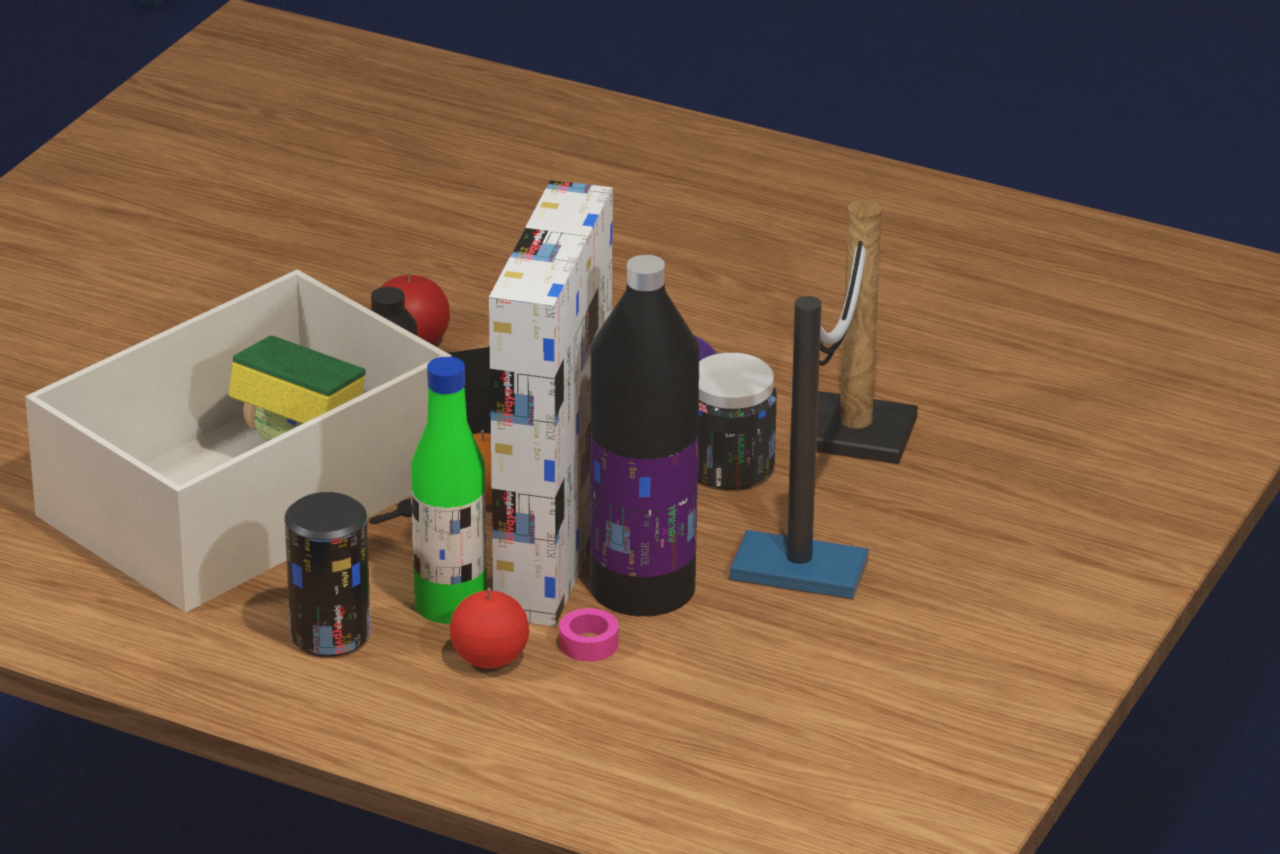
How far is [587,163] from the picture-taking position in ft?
13.381

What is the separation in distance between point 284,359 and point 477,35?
211.6 cm

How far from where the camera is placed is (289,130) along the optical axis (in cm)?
413.0

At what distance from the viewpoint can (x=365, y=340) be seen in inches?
142.64

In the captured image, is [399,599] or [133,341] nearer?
[399,599]

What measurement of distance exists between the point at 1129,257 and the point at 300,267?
781mm

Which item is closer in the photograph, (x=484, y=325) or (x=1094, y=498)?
(x=1094, y=498)

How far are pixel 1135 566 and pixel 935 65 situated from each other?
7.043 feet

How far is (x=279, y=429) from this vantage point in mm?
3596

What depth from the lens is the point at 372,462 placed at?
353.1 centimetres

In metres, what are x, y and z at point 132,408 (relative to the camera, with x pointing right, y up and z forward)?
(-0.436, 0.016, 3.579)

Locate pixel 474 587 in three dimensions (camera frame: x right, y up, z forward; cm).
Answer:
(-13.6, -13.1, 341.5)

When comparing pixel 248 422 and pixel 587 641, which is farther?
pixel 248 422

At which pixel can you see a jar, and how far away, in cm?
(736,420), 355.1 cm

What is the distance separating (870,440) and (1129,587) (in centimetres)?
28.8

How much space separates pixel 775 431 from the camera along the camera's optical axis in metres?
3.597

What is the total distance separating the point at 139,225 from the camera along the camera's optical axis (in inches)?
156.32

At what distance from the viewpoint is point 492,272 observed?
3901 millimetres
